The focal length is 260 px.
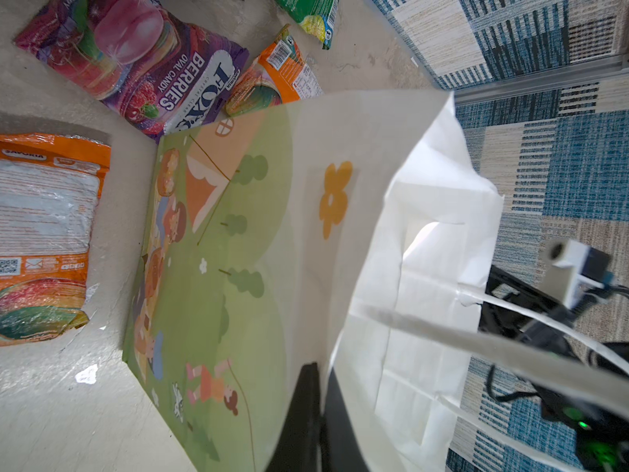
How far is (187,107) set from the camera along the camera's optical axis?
24.3 centimetres

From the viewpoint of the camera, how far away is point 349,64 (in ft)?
1.449

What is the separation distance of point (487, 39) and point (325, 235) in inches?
27.37

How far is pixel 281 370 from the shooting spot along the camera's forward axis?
0.348ft

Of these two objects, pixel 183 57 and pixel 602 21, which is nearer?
pixel 183 57

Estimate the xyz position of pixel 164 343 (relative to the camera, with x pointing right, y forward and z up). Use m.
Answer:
(-0.106, 0.191, -0.071)

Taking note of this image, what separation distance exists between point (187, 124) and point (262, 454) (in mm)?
256

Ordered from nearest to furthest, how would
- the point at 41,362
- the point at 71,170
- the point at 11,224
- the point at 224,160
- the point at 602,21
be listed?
the point at 224,160
the point at 11,224
the point at 71,170
the point at 41,362
the point at 602,21

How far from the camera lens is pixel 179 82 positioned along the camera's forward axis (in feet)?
0.746

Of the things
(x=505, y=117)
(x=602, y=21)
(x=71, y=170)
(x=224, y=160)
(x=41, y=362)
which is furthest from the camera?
(x=505, y=117)

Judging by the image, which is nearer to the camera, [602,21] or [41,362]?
[41,362]

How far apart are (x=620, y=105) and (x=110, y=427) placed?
0.984 metres

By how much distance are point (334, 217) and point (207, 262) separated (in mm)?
95

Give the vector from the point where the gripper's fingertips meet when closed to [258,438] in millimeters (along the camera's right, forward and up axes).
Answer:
(-23, 17, -31)

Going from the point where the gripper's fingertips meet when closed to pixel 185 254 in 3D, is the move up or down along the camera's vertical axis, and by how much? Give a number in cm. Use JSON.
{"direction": "up", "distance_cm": 3.7}

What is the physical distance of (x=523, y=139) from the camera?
2.127ft

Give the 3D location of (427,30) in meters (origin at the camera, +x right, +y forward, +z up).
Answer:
(0.240, 0.546, 0.409)

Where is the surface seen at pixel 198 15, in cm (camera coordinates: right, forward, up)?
(-12.3, 27.4, 21.9)

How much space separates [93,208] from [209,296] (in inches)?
6.02

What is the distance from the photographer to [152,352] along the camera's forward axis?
207 mm

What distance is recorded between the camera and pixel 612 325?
20.74 inches

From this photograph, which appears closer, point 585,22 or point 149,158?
point 149,158

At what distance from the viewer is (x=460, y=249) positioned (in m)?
0.218

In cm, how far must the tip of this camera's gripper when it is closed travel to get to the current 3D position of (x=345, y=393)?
13.2

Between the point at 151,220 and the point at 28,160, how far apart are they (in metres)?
0.088

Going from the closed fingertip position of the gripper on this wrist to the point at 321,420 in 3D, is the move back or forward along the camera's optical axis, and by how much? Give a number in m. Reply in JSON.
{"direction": "back", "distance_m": 0.026}

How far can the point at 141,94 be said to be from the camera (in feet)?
0.716
